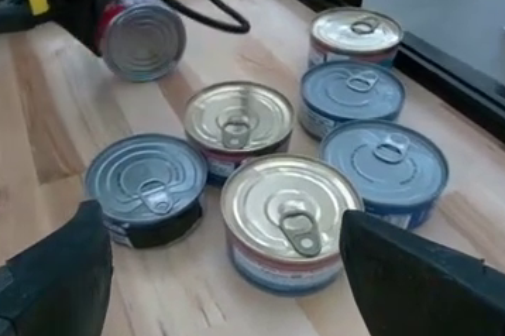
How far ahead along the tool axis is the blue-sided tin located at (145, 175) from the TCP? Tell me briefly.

200 mm along the approach axis.

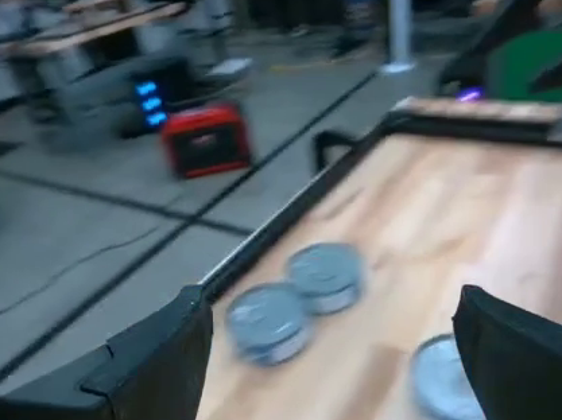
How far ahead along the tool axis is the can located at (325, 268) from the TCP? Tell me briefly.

361 mm along the approach axis.

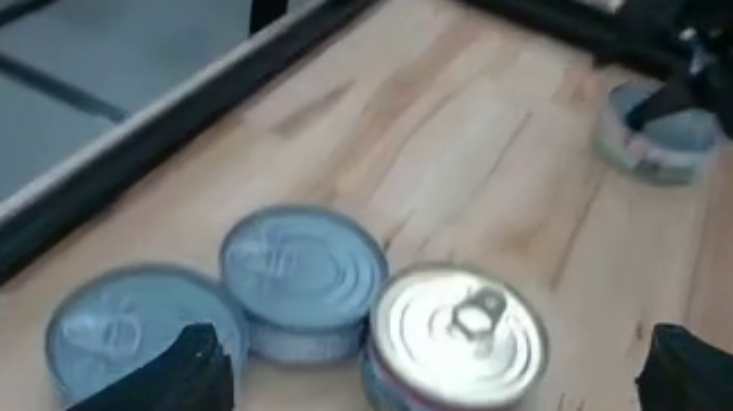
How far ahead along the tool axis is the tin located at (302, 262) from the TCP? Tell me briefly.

258 mm along the approach axis.

